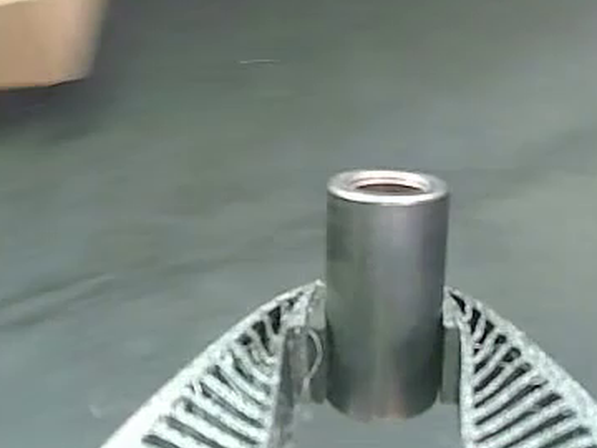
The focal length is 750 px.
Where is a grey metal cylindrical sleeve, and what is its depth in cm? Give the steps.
Position in the image: (385, 229)
Edge pixels: (326, 293), (441, 296)
Size in pixels = √((441 − 326)² + (296 − 293)²) = 115 px
Actual size ≈ 1.8 cm
Distance from the camera = focal length × actual size ÷ size in pixels = 750 × 1.8 ÷ 115 = 11.7 cm
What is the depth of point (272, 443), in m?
0.092
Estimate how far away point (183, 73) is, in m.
0.281
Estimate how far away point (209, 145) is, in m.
0.262
